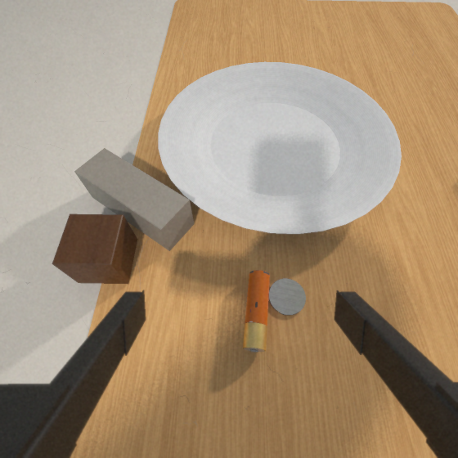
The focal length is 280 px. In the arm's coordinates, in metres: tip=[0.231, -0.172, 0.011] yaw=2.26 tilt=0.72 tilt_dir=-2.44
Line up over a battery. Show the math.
Battery: at (257, 312)
Where the gripper would land if it went straight down: (237, 328)
Gap right in the picture ≈ 0.012 m
Gap up in the picture ≈ 0.008 m
Picture right, in the arm's axes = (cos(yaw), sin(yaw)) = (cos(2.26), sin(2.26)) = (-0.636, 0.772)
Picture up, in the arm's axes = (-sin(yaw), cos(yaw)) = (-0.772, -0.636)
Move = gap right · picture right + gap up · picture up = 0.012 · (-0.636, 0.772) + 0.008 · (-0.772, -0.636) = (-0.014, 0.004) m
New position = tip + move = (0.231, -0.172) + (-0.014, 0.004) = (0.217, -0.168) m
Length of the move = √((-0.014)² + 0.004²) = 0.015 m
Lined up before the move (within 0.02 m)? 0.015 < 0.02, so yes
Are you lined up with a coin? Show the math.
Coin: at (287, 297)
Where the gripper would land if it went straight down: (237, 328)
Gap right in the picture ≈ 0.035 m
Gap up in the picture ≈ 0.020 m
Picture right, in the arm's axes = (cos(yaw), sin(yaw)) = (cos(2.26), sin(2.26)) = (-0.636, 0.772)
Picture up, in the arm's axes = (-sin(yaw), cos(yaw)) = (-0.772, -0.636)
Move = gap right · picture right + gap up · picture up = 0.035 · (-0.636, 0.772) + 0.020 · (-0.772, -0.636) = (-0.038, 0.014) m
New position = tip + move = (0.231, -0.172) + (-0.038, 0.014) = (0.193, -0.158) m
Length of the move = √((-0.038)² + 0.014²) = 0.040 m
Lined up (within 0.02 m)? 0.040 ≥ 0.02, so no
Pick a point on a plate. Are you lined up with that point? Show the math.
Plate: at (279, 147)
Where the gripper would land if it went straight down: (237, 328)
Gap right in the picture ≈ 0.042 m
Gap up in the picture ≈ 0.161 m
Picture right, in the arm's axes = (cos(yaw), sin(yaw)) = (cos(2.26), sin(2.26)) = (-0.636, 0.772)
Picture up, in the arm's axes = (-sin(yaw), cos(yaw)) = (-0.772, -0.636)
Move = gap right · picture right + gap up · picture up = 0.042 · (-0.636, 0.772) + 0.161 · (-0.772, -0.636) = (-0.151, -0.070) m
New position = tip + move = (0.231, -0.172) + (-0.151, -0.070) = (0.080, -0.242) m
Length of the move = √((-0.151)² + (-0.070)²) = 0.166 m
Lined up (within 0.02 m)? 0.166 ≥ 0.02, so no
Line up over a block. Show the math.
Block: at (96, 249)
Where the gripper would land if it went straight down: (237, 328)
Gap right in the picture ≈ -0.087 m
Gap up in the picture ≈ 0.042 m
Picture right, in the arm's axes = (cos(yaw), sin(yaw)) = (cos(2.26), sin(2.26)) = (-0.636, 0.772)
Picture up, in the arm's axes = (-sin(yaw), cos(yaw)) = (-0.772, -0.636)
Move = gap right · picture right + gap up · picture up = -0.087 · (-0.636, 0.772) + 0.042 · (-0.772, -0.636) = (0.023, -0.094) m
New position = tip + move = (0.231, -0.172) + (0.023, -0.094) = (0.254, -0.266) m
Length of the move = √(0.023² + (-0.094)²) = 0.097 m
Lined up before the move (within 0.02 m)? 0.097 ≥ 0.02, so no
